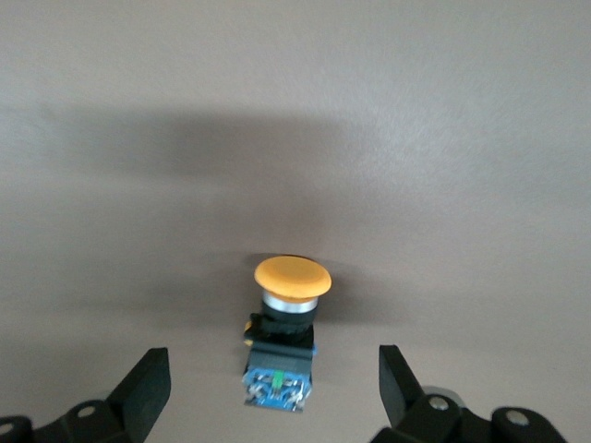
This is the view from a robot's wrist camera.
**How far from the camera would you say the spot at (149,52) is? No need to be exact. Tell me briefly.**
Maybe 7 inches.

**The spot at (78,149) and the spot at (243,313): distance? No need to be exact. Tell me briefly.**
Estimated: 5 inches.

**From where this photo was taken, how far away is the spot at (377,267)? No need to be exact. Tell me briefly.**
8 inches, roughly.

